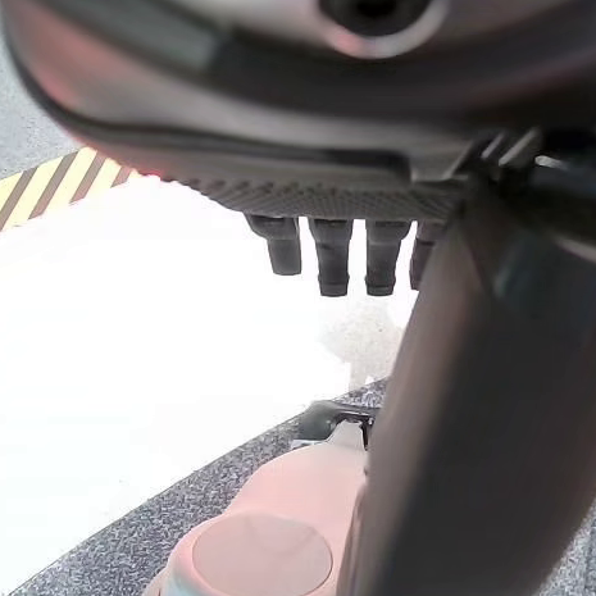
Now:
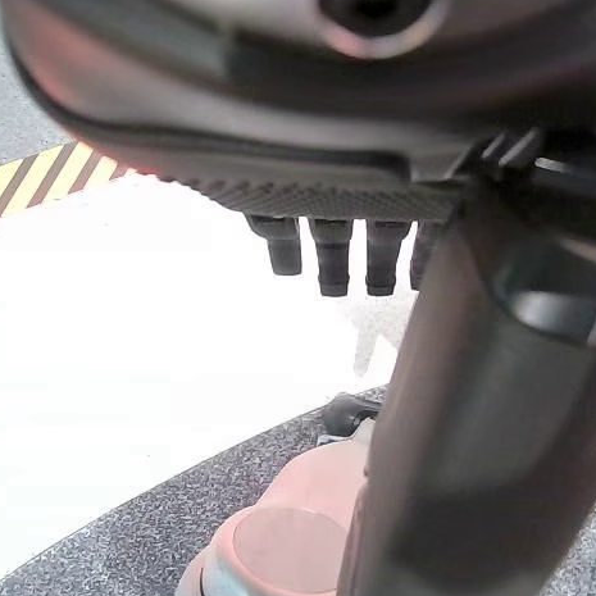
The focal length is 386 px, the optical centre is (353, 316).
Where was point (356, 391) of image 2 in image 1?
[335, 396]
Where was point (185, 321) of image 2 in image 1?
[153, 337]
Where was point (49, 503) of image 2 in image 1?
[17, 538]
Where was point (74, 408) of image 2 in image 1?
[41, 436]
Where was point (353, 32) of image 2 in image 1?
on the gripper
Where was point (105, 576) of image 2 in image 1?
out of view
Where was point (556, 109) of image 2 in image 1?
on the gripper
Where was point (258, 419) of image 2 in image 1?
[233, 433]
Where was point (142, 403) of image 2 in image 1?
[112, 425]
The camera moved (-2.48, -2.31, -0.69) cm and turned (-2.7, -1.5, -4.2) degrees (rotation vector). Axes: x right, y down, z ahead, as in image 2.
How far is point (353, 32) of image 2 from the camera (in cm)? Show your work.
In image 1: it moves with the camera, so can't triangulate
Depth by eye ~ 4.9 cm
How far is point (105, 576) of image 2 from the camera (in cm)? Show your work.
In image 1: out of view, so can't triangulate
Depth by eye ~ 50.4 cm
